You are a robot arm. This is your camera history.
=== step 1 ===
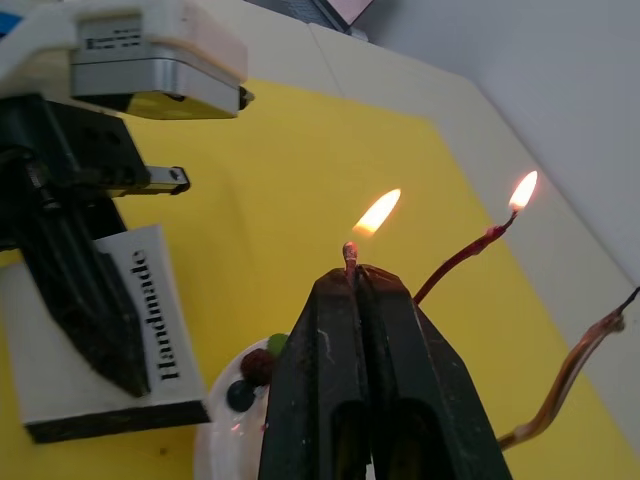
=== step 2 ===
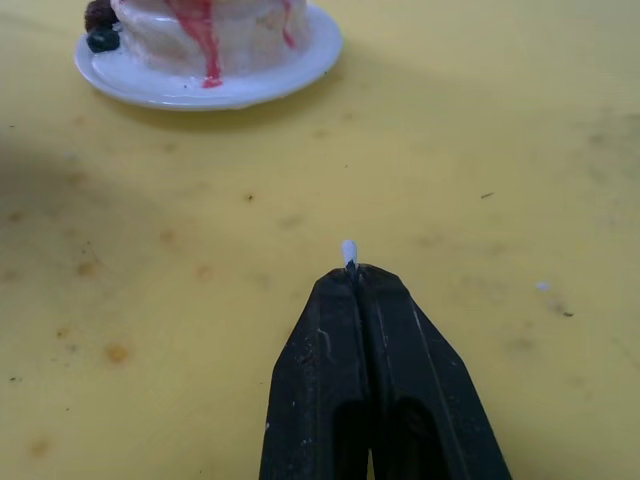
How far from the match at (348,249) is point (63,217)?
0.095 m.
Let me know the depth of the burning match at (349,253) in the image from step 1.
0.111 m.
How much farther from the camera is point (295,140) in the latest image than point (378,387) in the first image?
0.094 m.
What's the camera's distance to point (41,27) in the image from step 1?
0.117 m.
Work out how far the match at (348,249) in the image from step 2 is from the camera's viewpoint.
0.119 m.
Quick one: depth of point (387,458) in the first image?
0.066 m.
